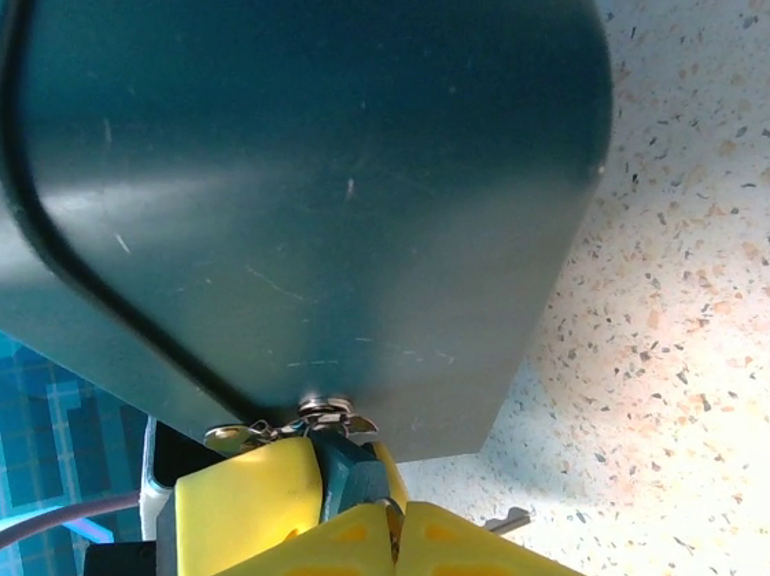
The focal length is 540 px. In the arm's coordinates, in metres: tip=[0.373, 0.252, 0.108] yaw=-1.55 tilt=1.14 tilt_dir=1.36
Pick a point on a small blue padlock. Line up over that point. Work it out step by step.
Small blue padlock: at (352, 473)
Going straight down, the gripper lands at: (742, 430)
Error right in the image ~ -0.013 m
Error up in the image ~ 0.006 m (as if seen from straight overhead; perspective puts the point's pixel below the landing spot)
Image right, in the arm's axes = (cos(yaw), sin(yaw)) = (cos(-1.55), sin(-1.55)) = (0.021, -1.000)
Image up, in the arm's axes = (-sin(yaw), cos(yaw)) = (1.000, 0.021)
Move = error right * image right + error up * image up = -0.013 * (0.021, -1.000) + 0.006 * (1.000, 0.021) = (0.006, 0.013) m
New position = tip + move = (0.373, 0.252) + (0.006, 0.013) = (0.379, 0.265) m
Distance to move = sqrt(0.006**2 + 0.013**2) = 0.014 m
Already lined up (within 0.02 m)? 0.014 < 0.02, so yes
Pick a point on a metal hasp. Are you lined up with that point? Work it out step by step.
Metal hasp: at (320, 406)
Going straight down, the gripper lands at: (742, 430)
Error right in the image ~ -0.028 m
Error up in the image ~ 0.015 m
Image right, in the arm's axes = (cos(yaw), sin(yaw)) = (cos(-1.55), sin(-1.55)) = (0.021, -1.000)
Image up, in the arm's axes = (-sin(yaw), cos(yaw)) = (1.000, 0.021)
Move = error right * image right + error up * image up = -0.028 * (0.021, -1.000) + 0.015 * (1.000, 0.021) = (0.014, 0.028) m
New position = tip + move = (0.373, 0.252) + (0.014, 0.028) = (0.387, 0.280) m
Distance to move = sqrt(0.014**2 + 0.028**2) = 0.031 m
Lined up (within 0.02 m)? 0.031 >= 0.02, so no
